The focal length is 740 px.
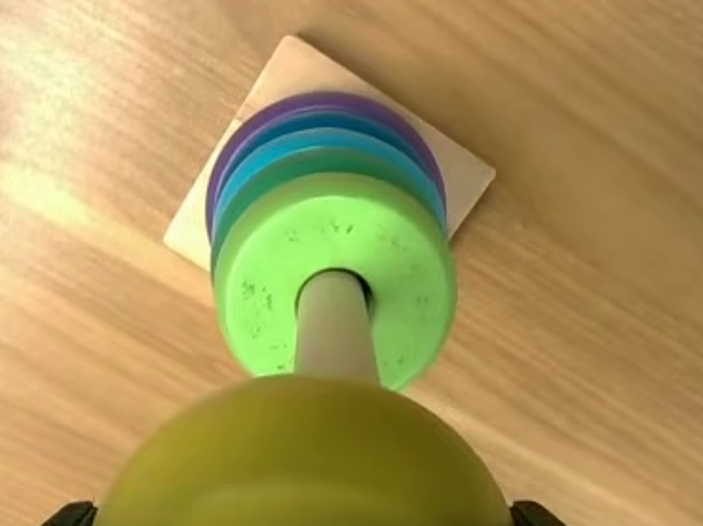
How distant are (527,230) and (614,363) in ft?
0.217

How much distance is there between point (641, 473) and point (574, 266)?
9.6 centimetres

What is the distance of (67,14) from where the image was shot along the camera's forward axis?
0.251 meters

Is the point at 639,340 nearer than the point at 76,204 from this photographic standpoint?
No

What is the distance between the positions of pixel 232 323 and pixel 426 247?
0.148ft

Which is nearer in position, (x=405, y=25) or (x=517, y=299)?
(x=405, y=25)

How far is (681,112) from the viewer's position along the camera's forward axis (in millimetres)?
269

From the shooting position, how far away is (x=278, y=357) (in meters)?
0.165

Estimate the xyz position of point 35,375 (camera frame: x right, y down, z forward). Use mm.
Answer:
(-127, 45, 288)

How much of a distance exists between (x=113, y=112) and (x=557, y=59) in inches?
6.21

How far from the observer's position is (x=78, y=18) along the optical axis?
251mm

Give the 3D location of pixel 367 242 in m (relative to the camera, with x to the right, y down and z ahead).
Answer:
(0.003, -0.004, 0.155)

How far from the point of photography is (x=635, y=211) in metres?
0.278

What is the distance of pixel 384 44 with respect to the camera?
0.847 feet

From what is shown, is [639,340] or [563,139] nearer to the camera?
[563,139]

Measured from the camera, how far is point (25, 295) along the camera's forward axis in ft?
0.913

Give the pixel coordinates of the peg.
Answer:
(333, 335)

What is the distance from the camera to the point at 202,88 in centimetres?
26.0
